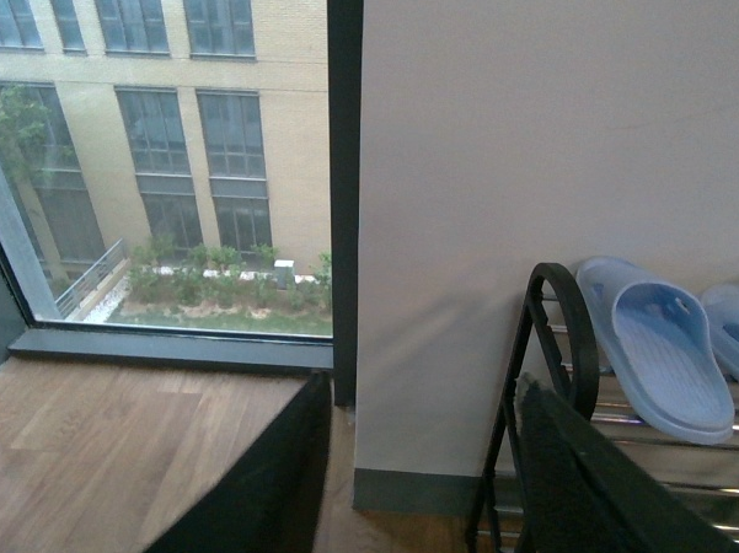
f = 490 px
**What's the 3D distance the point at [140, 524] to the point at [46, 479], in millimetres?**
224 mm

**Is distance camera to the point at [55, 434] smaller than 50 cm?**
no

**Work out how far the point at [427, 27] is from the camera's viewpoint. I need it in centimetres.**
43.1 cm

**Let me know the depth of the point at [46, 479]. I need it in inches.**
35.1 in

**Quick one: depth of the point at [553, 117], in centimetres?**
45.9 cm

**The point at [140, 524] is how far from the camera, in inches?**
32.1 in

